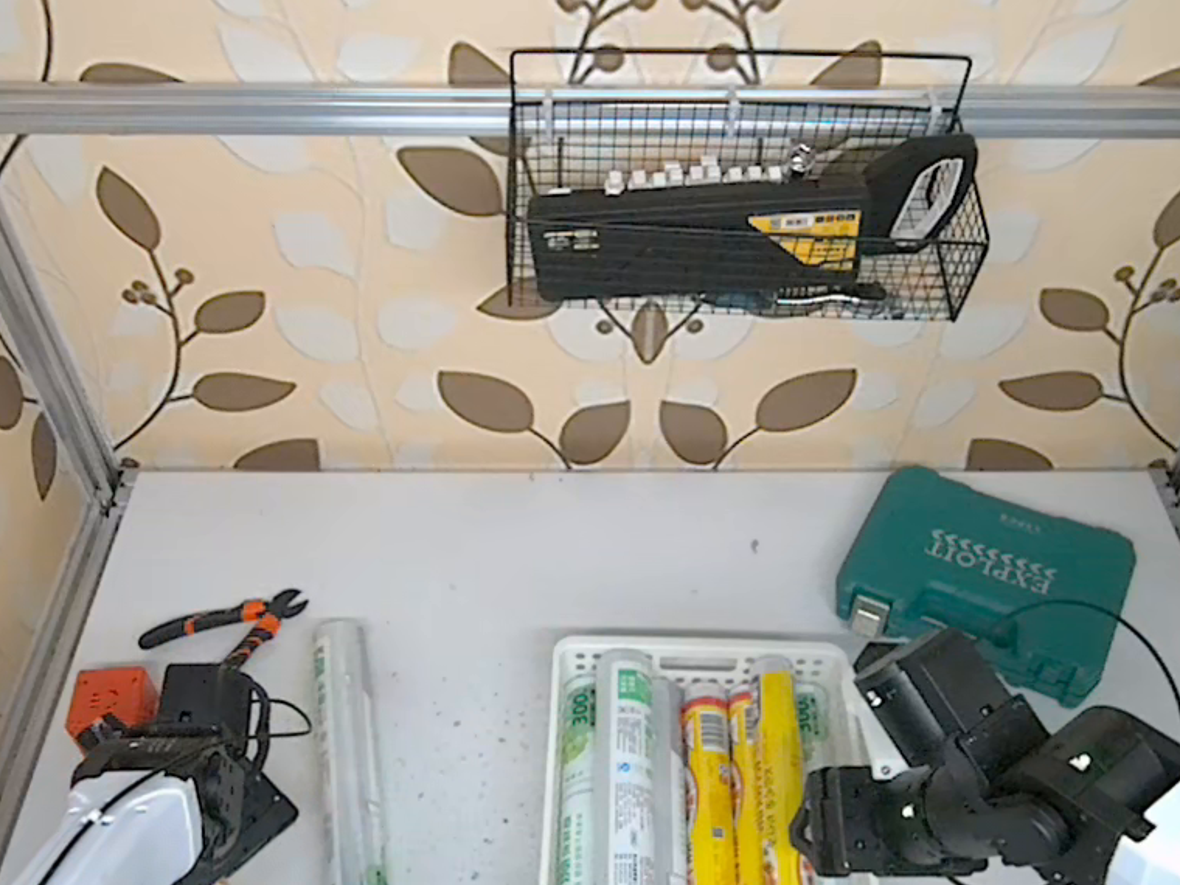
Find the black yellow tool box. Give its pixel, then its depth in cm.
(814, 218), 82.2 cm
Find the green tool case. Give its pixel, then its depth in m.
(1039, 598), 1.067 m
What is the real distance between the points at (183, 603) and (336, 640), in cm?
17.9
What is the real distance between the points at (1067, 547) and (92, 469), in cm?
101.1
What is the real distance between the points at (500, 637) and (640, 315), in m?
0.340
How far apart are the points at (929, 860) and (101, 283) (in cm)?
89.8
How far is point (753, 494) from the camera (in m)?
1.216
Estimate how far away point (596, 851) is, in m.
0.888
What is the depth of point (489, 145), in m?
0.970
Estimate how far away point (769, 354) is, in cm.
114.0
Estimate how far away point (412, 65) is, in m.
0.919
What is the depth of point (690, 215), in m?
0.827
